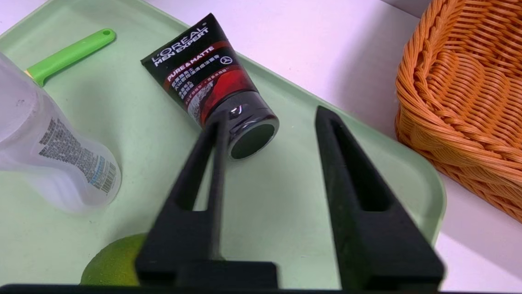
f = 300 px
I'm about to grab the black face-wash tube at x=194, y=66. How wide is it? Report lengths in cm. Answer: approximately 5 centimeters
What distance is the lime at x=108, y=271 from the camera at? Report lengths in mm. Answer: approximately 144 millimeters
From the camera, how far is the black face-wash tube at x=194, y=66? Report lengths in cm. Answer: approximately 23 centimeters
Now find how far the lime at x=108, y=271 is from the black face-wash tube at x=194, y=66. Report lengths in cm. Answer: approximately 15 centimeters
